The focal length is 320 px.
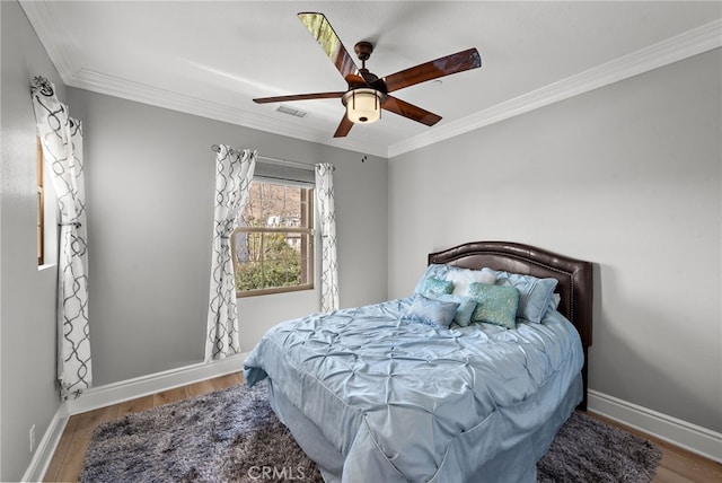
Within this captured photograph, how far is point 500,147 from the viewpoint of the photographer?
3223 mm

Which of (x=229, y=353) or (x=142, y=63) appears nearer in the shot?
(x=142, y=63)

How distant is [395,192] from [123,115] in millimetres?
3085

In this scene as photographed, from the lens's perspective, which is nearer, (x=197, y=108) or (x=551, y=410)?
(x=551, y=410)

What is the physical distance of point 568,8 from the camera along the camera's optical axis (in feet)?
6.02

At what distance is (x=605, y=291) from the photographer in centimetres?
251

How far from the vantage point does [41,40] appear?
2.01 meters

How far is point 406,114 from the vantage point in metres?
2.26

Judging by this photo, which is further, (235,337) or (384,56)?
(235,337)

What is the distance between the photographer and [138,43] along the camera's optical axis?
85.0 inches

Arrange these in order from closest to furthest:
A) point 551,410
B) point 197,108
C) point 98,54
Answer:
point 551,410 → point 98,54 → point 197,108

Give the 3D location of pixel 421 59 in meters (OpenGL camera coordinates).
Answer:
(0.45, 1.35, -2.33)

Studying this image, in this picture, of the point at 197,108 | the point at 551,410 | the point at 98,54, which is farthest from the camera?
the point at 197,108

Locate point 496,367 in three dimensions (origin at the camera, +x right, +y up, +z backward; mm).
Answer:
(738, -683, -1714)

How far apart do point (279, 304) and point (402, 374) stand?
2.33 meters

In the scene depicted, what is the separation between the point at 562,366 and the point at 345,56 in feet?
7.75

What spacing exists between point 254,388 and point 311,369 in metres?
1.40

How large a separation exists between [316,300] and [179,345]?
4.94 ft

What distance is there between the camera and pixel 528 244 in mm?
2986

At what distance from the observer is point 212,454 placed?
2.00 metres

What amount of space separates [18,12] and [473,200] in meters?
3.63

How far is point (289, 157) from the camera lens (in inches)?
144

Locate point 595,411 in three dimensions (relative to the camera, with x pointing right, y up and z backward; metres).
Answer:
(1.88, -1.36, -2.54)
